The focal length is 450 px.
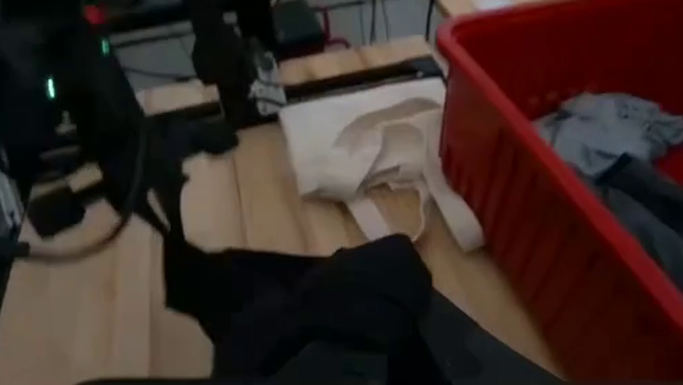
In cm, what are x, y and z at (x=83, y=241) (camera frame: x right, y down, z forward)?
(-38.0, 7.2, 66.2)

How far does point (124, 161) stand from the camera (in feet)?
1.245

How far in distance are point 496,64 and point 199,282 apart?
1.476 feet

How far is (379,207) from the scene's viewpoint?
2.163 ft

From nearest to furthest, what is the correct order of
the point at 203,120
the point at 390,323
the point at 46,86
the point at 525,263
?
the point at 390,323, the point at 46,86, the point at 525,263, the point at 203,120

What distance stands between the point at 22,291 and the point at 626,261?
0.709 meters

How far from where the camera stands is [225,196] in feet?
2.309

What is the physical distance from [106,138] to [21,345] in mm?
364

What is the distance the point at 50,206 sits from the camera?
0.362 m

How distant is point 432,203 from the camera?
647 mm

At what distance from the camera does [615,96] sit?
2.163 ft

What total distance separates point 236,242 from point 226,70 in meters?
0.268

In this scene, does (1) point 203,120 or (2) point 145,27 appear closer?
(1) point 203,120

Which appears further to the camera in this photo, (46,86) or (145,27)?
(145,27)

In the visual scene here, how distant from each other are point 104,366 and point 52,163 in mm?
406

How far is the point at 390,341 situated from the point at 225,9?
1.133 metres

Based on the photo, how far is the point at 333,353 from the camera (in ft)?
0.212

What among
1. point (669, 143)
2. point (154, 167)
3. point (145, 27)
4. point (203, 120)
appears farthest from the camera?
point (145, 27)

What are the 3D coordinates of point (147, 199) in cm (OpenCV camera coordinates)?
(-17.2, 0.6, 40.1)

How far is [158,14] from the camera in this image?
39.97 inches

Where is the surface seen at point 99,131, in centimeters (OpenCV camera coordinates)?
(-19.8, -5.0, 36.9)

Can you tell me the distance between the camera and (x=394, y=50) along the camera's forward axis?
0.928 metres

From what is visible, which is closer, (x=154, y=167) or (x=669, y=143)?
(x=154, y=167)
